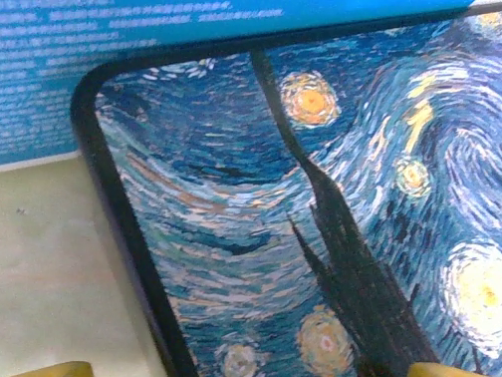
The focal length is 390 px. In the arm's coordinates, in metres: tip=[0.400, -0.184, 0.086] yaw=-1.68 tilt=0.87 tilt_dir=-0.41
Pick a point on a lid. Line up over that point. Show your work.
Lid: at (325, 245)
Going straight down, the gripper lands at: (249, 357)
Gap right in the picture ≈ 0.015 m
Gap up in the picture ≈ 0.027 m
Picture right, in the arm's axes = (cos(yaw), sin(yaw)) = (cos(-1.68), sin(-1.68)) = (-0.109, -0.994)
Picture up, in the arm's axes = (-sin(yaw), cos(yaw)) = (0.994, -0.109)
Move = gap right × picture right + gap up × picture up = 0.015 × (-0.109, -0.994) + 0.027 × (0.994, -0.109) = (0.025, -0.018) m
Target = tip + move = (0.400, -0.184) + (0.025, -0.018) = (0.425, -0.202) m
Distance to move = √(0.025² + (-0.018)²) = 0.031 m
Lined up before moving (within 0.02 m)? 0.031 ≥ 0.02, so no
